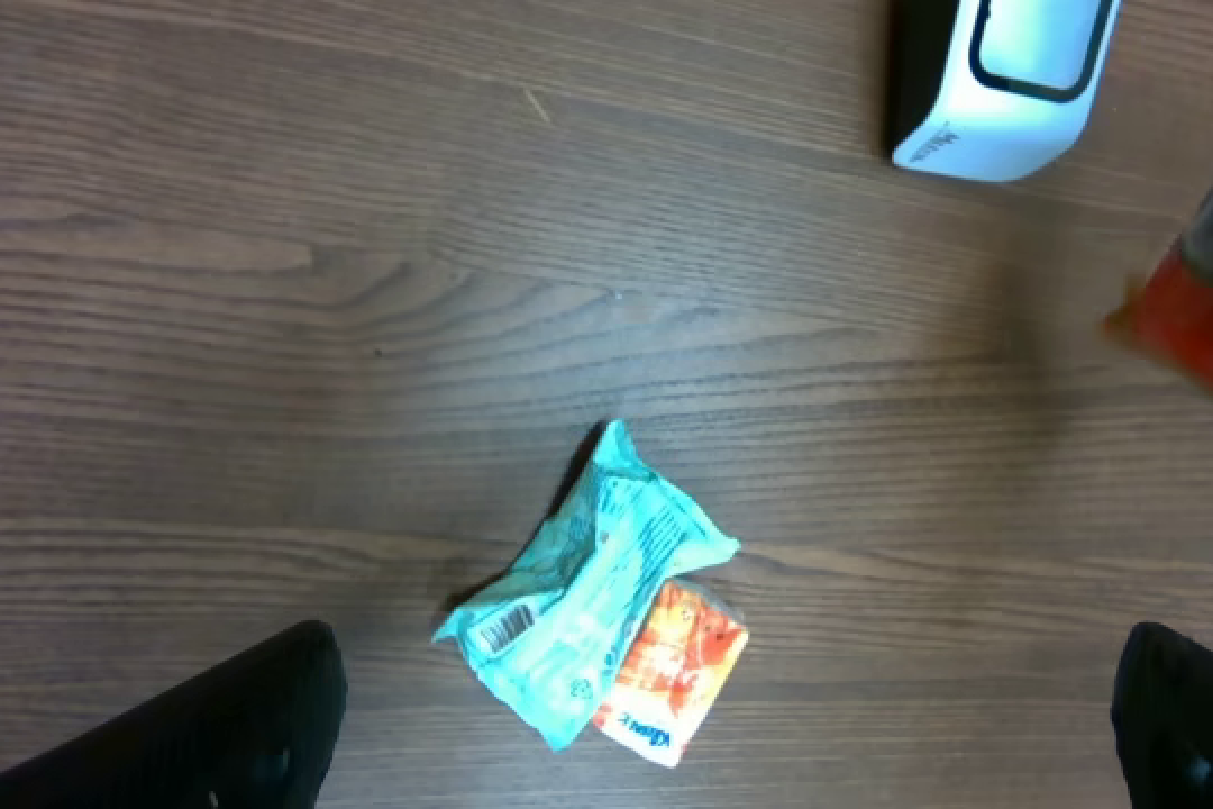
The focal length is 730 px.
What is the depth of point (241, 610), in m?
0.309
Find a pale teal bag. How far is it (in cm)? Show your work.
Position in the image: (542, 630)
Edge pixels: (494, 694), (673, 487)
Size in the image = √((673 - 494)² + (694 - 487)²) = 274 px
True size ≈ 12.2 cm
Distance = focal length × true size / size in the image = 730 × 12.2 / 274 = 32.5 cm
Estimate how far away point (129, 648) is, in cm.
29.6
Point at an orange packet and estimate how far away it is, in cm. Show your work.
Position in the image: (692, 641)
Edge pixels: (632, 748), (713, 598)
Size in the image = √((713 - 632)² + (748 - 598)²) = 170 px
True size ≈ 8.0 cm
Distance = focal length × true size / size in the image = 730 × 8.0 / 170 = 34.4 cm
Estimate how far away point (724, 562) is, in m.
0.375
